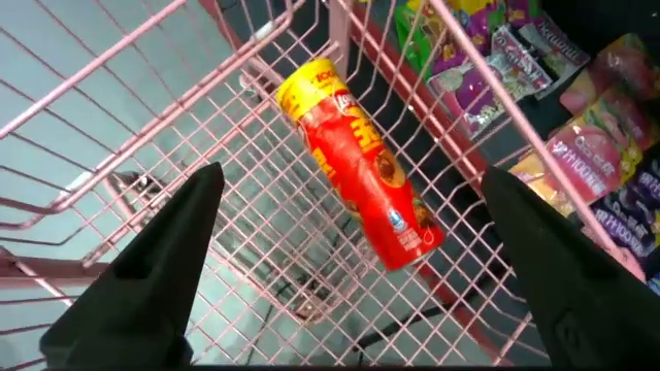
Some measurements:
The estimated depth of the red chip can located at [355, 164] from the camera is 28.8 centimeters.
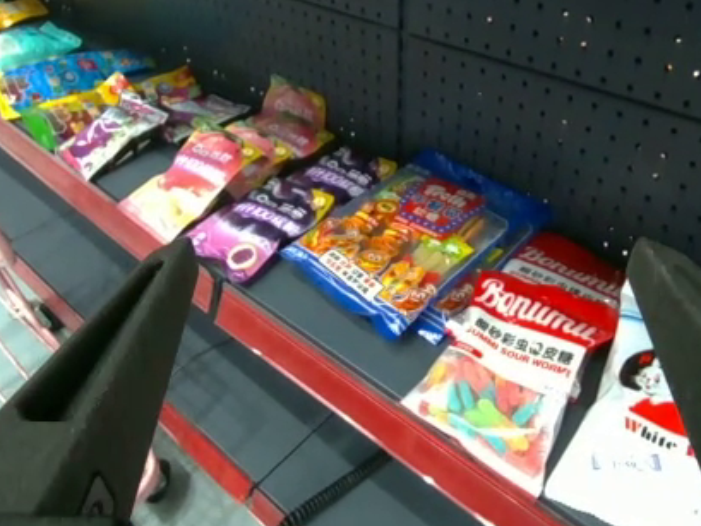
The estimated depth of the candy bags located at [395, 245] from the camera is 56.0 centimeters.
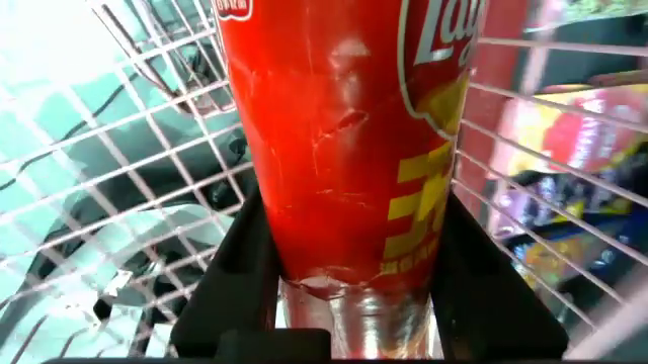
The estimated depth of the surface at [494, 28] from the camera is 27.9 centimeters.
